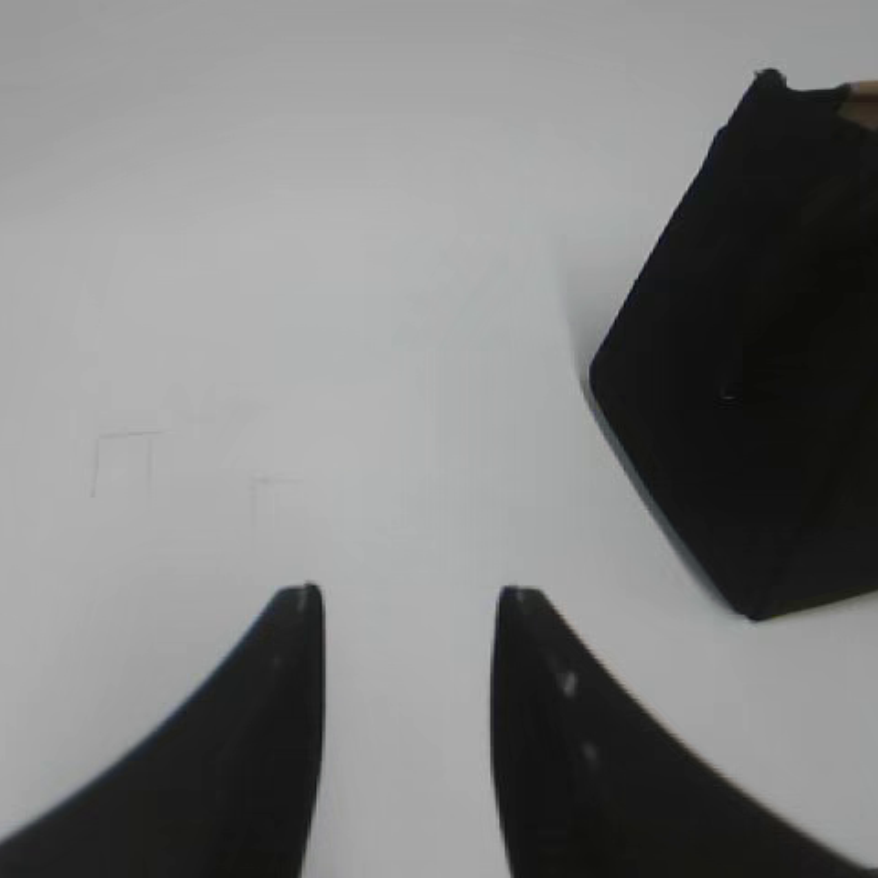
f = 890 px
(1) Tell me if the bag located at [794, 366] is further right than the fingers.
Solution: yep
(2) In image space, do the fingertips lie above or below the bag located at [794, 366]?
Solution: below
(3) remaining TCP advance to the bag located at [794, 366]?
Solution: ~188mm
